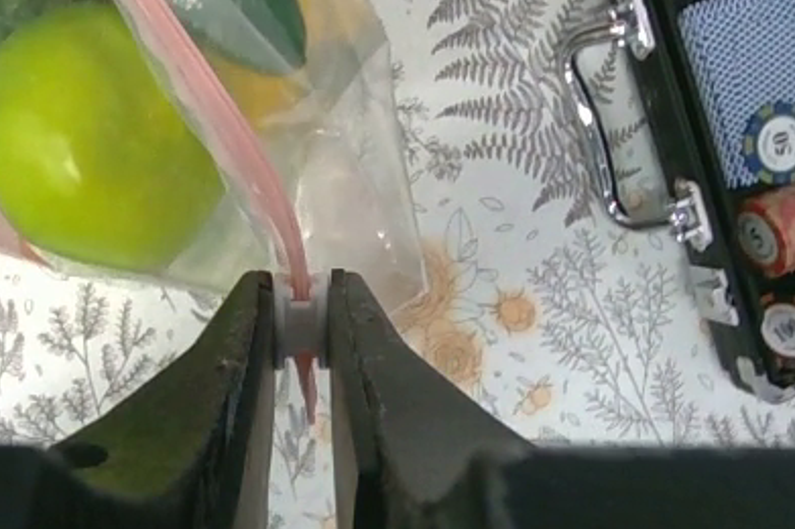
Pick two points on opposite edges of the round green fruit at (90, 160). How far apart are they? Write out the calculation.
Actual size ≈ 6.9 cm
Opposite edges: (10, 35), (158, 267)
Apparent size = √((158 - 10)² + (267 - 35)²) = 275 px
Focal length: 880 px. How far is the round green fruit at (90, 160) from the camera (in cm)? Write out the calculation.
Distance from the camera = focal length × actual size / apparent size = 880 × 6.9 / 275 = 22.1 cm
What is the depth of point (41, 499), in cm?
3.6
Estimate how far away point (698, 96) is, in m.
0.40
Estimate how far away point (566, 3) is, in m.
0.43
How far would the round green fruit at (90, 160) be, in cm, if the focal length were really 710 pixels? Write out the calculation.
Distance from the camera = focal length × actual size / apparent size = 710 × 6.9 / 275 = 17.8 cm
